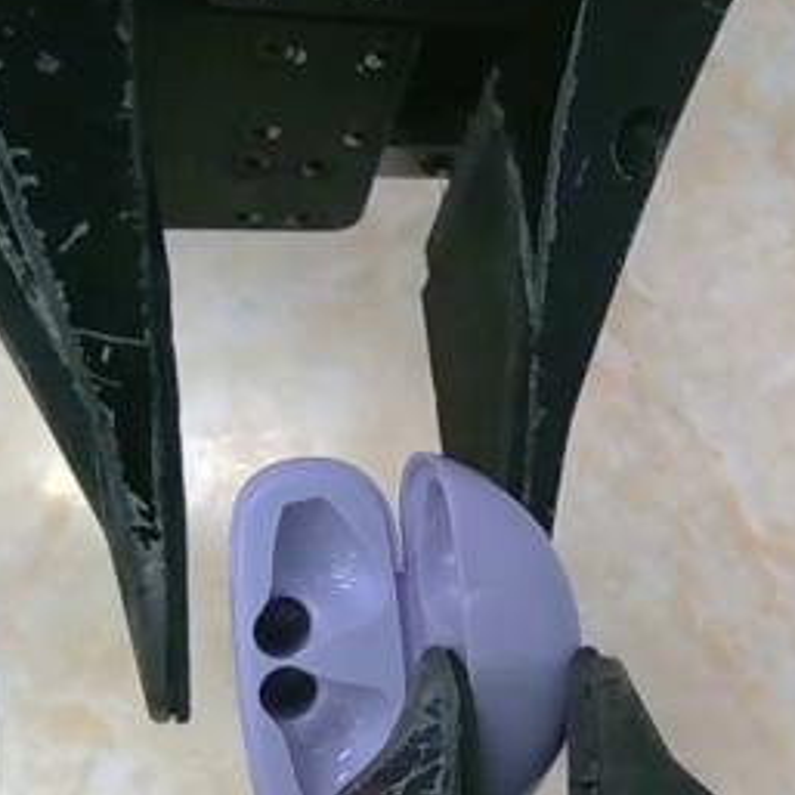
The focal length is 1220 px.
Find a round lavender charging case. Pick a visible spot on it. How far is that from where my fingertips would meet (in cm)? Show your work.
Where the fingertips would meet: at (547, 676), depth ≈ 14.9 cm
Round lavender charging case: at (348, 592), depth ≈ 15.0 cm
Forward = object depth − fingertip depth = 15.0 − 14.9 = 0.1 cm
Right of the fingertips ≈ -2.5 cm
Down from the fingertips ≈ -1.0 cm
Total distance = √(forward² + right² + down²) = √(0.1² + (-2.5)² + (-1.0)²) = 2.7 cm
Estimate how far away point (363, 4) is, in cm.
15.4
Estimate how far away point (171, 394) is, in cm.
15.3
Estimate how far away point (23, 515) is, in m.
0.425
